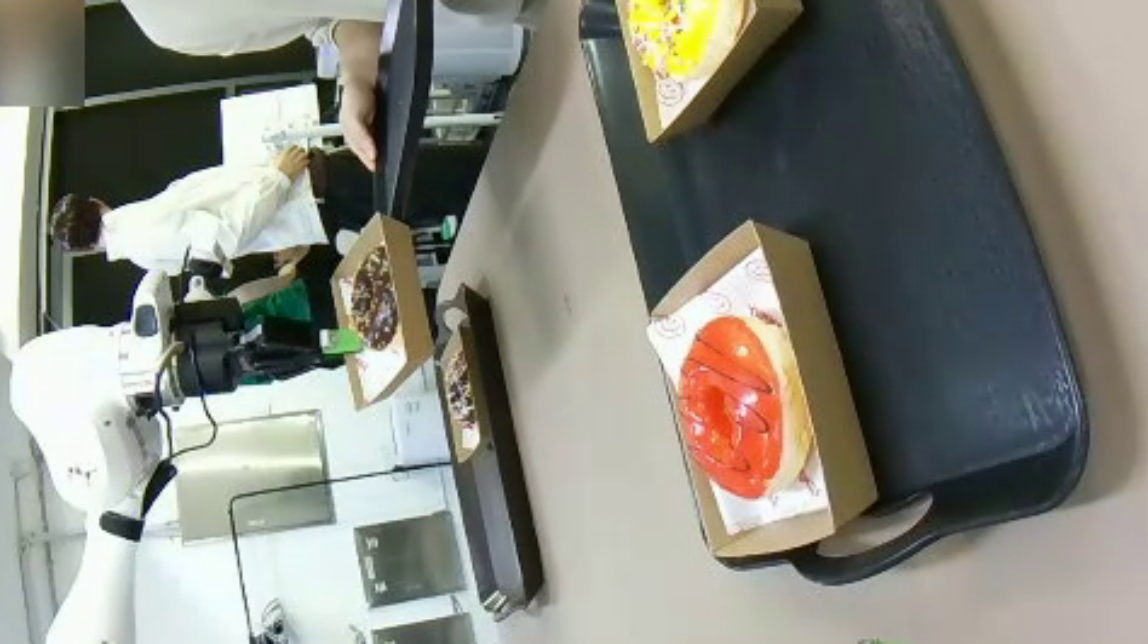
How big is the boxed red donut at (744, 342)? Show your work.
Actual size ~ 14.8 cm
Opposite edges: (717, 246), (800, 545)
Size in pixels = sqrt((800 - 717)**2 + (545 - 246)**2) = 310 px
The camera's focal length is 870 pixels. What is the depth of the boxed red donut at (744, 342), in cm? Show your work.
Depth = focal length * actual size / size in pixels = 870 * 14.8 / 310 = 41.5 cm
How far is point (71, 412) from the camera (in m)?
0.724
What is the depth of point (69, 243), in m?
2.357
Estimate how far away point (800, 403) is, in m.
0.375
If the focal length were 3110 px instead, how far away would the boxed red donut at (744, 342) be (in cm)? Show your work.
Depth = focal length * actual size / size in pixels = 3110 * 14.8 / 310 = 148.5 cm
